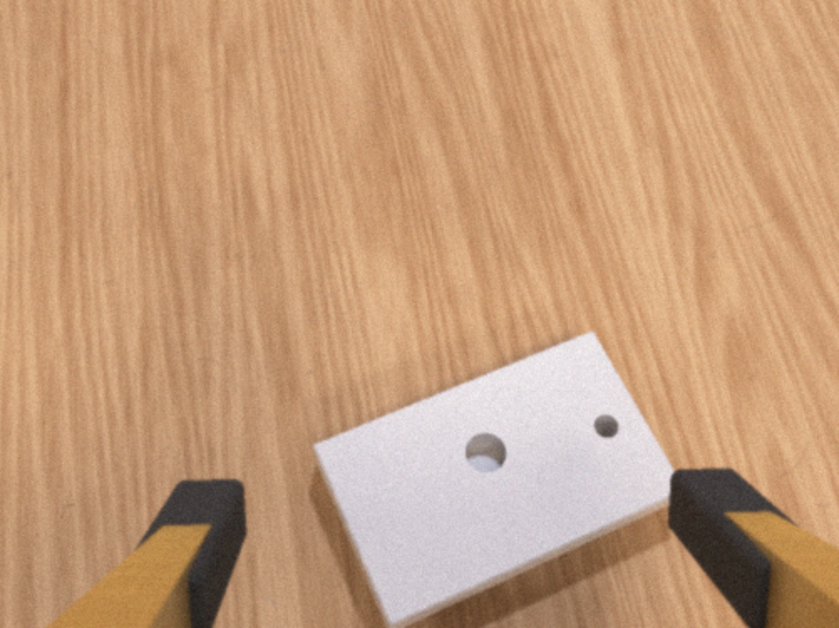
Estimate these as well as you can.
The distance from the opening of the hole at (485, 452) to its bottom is 5 mm.
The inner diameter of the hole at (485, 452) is 9 mm.
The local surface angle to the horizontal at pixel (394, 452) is 0 deg.
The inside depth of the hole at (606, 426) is 9 mm.
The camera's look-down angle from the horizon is 63 deg.
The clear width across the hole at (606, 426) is 5 mm.
